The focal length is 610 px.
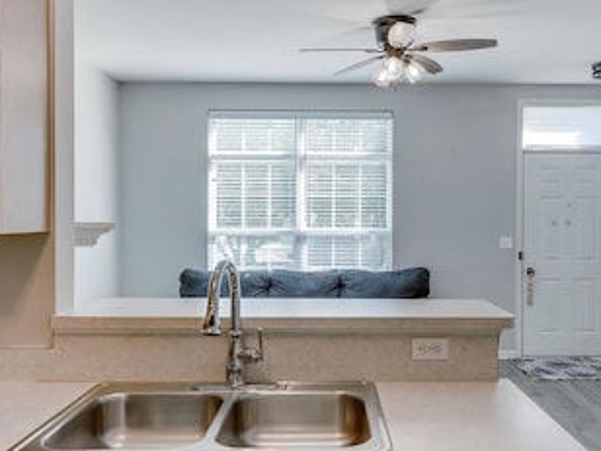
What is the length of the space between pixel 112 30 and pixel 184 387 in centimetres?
322

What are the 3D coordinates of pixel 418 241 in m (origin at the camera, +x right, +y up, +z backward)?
(1.15, -0.15, -5.84)

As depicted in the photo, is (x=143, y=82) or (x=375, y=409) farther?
(x=143, y=82)

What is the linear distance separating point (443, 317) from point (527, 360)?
14.3 feet

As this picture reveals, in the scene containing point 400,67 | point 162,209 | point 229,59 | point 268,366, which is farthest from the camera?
point 162,209

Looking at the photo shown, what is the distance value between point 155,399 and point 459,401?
0.84 meters

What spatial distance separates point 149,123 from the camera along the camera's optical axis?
595 centimetres

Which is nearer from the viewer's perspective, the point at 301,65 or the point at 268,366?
the point at 268,366

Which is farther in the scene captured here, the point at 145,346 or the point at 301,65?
the point at 301,65

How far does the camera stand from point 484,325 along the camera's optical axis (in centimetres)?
176

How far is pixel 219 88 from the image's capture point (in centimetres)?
592

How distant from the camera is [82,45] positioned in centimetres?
467

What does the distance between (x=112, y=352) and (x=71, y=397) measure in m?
0.18

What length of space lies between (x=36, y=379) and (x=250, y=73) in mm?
4083

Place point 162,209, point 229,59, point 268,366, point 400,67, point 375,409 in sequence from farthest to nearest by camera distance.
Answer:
point 162,209
point 229,59
point 400,67
point 268,366
point 375,409

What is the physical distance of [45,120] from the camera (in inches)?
72.9

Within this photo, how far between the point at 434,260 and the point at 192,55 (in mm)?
2866

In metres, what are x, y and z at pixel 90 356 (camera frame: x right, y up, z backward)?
(-0.61, -0.38, -1.86)

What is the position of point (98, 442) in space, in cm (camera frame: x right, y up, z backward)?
(-54, -58, -170)

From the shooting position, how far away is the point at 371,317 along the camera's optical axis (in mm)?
1786

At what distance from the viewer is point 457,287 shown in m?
5.86

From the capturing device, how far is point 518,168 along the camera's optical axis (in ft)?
19.0

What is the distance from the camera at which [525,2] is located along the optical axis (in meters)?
3.53
